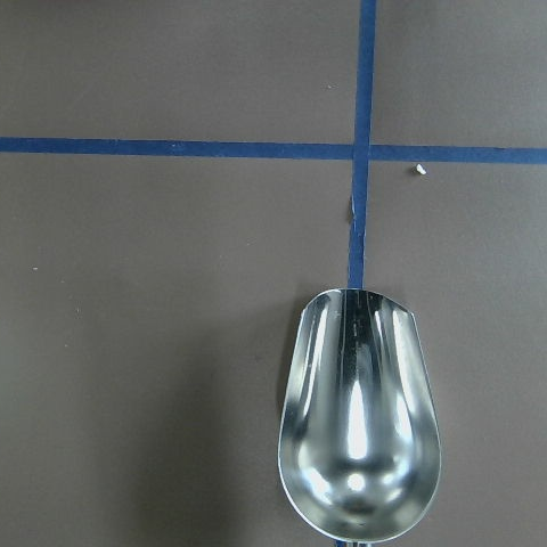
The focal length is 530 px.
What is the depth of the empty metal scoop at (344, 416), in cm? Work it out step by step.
Actual size ≈ 9.6 cm
Edges: (280, 416), (435, 416)
Size in the image = 435 - 280 = 155 px
Distance = focal length · actual size / size in the image = 530 · 9.6 / 155 = 32.8 cm
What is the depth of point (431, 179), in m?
0.34
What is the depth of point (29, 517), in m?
0.36
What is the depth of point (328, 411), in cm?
32.8
